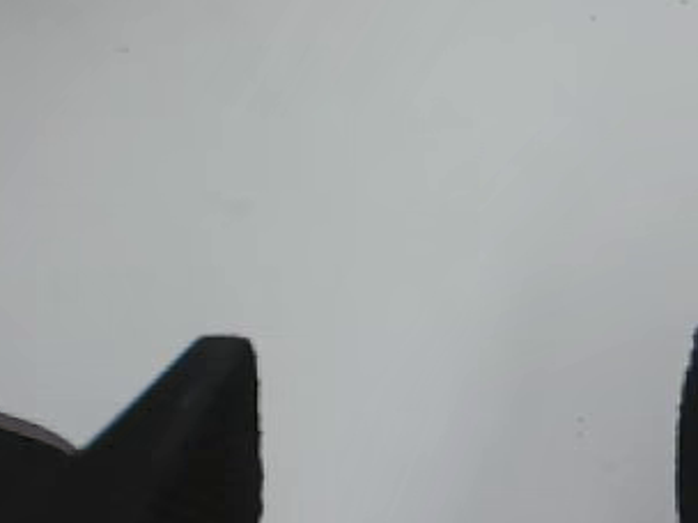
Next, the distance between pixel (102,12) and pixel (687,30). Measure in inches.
8.6 in

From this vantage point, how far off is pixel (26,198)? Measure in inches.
15.4 in

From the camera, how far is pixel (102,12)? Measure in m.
0.431 m

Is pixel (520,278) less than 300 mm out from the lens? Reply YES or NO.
NO

